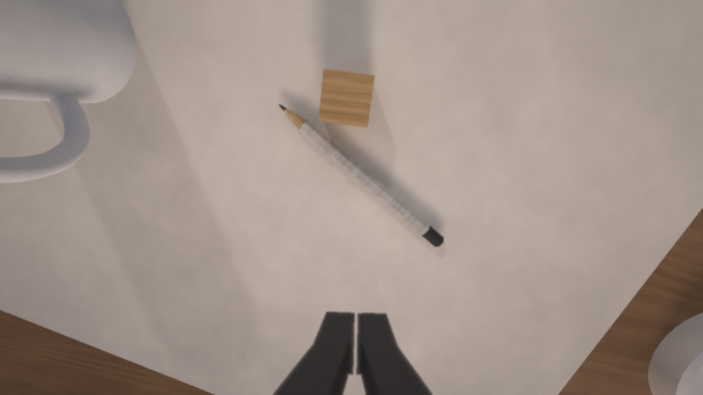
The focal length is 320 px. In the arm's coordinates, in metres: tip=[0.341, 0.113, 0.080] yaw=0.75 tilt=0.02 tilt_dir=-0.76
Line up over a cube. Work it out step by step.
Cube: at (346, 98)
Going straight down, the gripper lands at: (357, 228)
Gap right in the image ≈ -0.007 m
Gap up in the image ≈ 0.076 m
Image right, in the arm's axes = (cos(yaw), sin(yaw)) = (cos(0.75), sin(0.75)) = (0.732, 0.682)
Image up, in the arm's axes = (-sin(yaw), cos(yaw)) = (-0.682, 0.732)
Move = gap right × image right + gap up × image up = -0.007 × (0.732, 0.682) + 0.076 × (-0.682, 0.732) = (-0.057, 0.051) m
New position = tip + move = (0.341, 0.113) + (-0.057, 0.051) = (0.284, 0.164) m
Length of the move = √((-0.057)² + 0.051²) = 0.076 m
Lined up already (within 0.02 m)? 0.076 ≥ 0.02, so no
